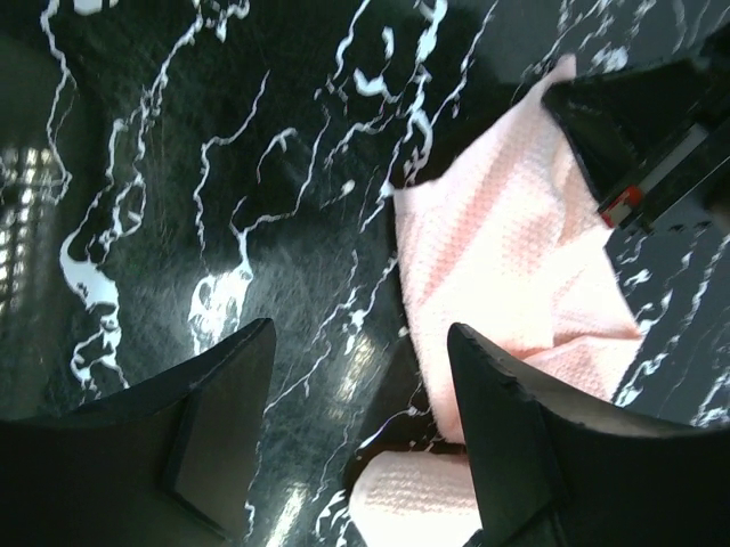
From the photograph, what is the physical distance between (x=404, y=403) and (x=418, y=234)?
11.0 cm

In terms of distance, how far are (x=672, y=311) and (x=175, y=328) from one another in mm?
359

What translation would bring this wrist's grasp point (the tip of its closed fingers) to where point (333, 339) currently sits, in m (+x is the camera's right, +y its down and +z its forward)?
(-0.016, 0.014, 0.092)

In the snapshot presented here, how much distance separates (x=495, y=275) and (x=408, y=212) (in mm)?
66

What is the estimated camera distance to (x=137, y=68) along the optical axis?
0.558 ft

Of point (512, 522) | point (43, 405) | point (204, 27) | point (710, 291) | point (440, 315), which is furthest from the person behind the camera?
point (710, 291)

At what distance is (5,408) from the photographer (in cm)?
19.1

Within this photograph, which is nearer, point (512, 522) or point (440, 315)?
point (512, 522)

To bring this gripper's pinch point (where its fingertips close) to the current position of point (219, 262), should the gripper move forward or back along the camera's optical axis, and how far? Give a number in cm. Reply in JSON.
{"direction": "forward", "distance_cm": 5.6}

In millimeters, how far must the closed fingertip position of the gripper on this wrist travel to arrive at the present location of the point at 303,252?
82

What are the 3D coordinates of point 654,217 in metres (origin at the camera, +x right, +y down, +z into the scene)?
(0.110, -0.023, 0.168)

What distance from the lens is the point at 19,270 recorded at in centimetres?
17.7

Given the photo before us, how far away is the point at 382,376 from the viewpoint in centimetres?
26.2

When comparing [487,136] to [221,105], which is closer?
[221,105]

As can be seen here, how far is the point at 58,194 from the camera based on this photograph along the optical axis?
0.174m

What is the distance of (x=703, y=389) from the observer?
40.3 centimetres

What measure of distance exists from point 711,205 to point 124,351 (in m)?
0.249

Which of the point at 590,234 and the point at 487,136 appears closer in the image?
the point at 487,136

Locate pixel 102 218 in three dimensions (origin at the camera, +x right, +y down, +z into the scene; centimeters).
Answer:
(-10.9, -2.5, 18.2)

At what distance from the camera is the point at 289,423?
24.8cm

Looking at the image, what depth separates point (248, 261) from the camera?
21.0 cm

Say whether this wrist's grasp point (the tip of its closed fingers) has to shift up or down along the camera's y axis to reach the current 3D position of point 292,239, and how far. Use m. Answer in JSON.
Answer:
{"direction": "up", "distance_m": 0.038}

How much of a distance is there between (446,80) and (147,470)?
210 millimetres

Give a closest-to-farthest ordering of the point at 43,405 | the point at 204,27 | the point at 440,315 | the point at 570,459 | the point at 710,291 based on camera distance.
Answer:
the point at 570,459 → the point at 204,27 → the point at 43,405 → the point at 440,315 → the point at 710,291

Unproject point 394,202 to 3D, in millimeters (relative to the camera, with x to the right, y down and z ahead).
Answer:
(14, -39, 228)

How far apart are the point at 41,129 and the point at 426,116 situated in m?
0.163

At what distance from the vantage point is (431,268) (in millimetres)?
239
